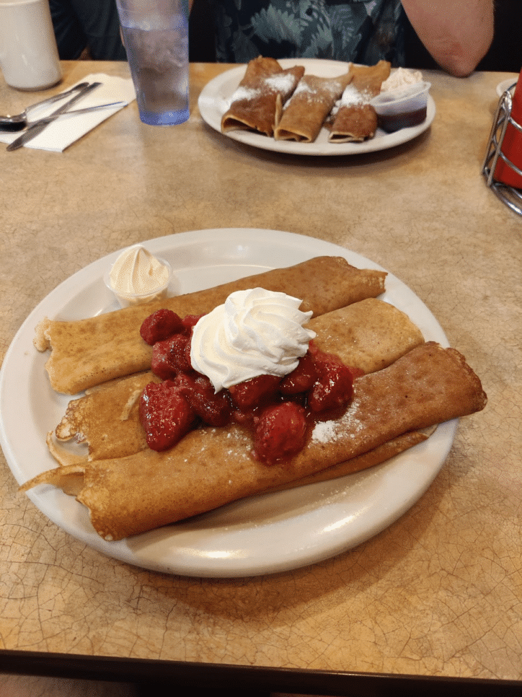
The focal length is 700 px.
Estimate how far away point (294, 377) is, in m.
0.42
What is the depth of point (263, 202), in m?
0.65
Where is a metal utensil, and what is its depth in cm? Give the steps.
Position in the image: (74, 111)
Opposite edges: (28, 124), (125, 102)
Span in pixels = √((125 - 28)² + (124 - 102)²) = 99 px
True span ≈ 10.7 cm
Distance from the camera = focal length · true span / span in pixels = 700 · 10.7 / 99 = 75.7 cm
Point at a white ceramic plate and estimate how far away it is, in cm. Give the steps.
Position in the image: (321, 146)
Opposite edges: (198, 99), (423, 131)
Span in pixels = √((423 - 198)² + (131 - 99)²) = 227 px
True span ≈ 23.3 cm
Distance from the camera = focal length · true span / span in pixels = 700 · 23.3 / 227 = 71.9 cm
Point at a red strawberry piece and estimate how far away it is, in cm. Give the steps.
Position in the image: (164, 414)
Opposite edges: (161, 382), (168, 447)
Span in pixels = √((168 - 161)² + (447 - 382)²) = 65 px
True span ≈ 3.8 cm
Distance from the camera = focal length · true span / span in pixels = 700 · 3.8 / 65 = 40.9 cm
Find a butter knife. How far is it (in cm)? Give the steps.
Position in the image: (46, 120)
Opposite edges: (7, 150), (100, 82)
Span in pixels = √((100 - 7)² + (150 - 82)²) = 115 px
True span ≈ 12.0 cm
Distance from the camera = focal length · true span / span in pixels = 700 · 12.0 / 115 = 73.0 cm
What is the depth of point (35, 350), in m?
0.46
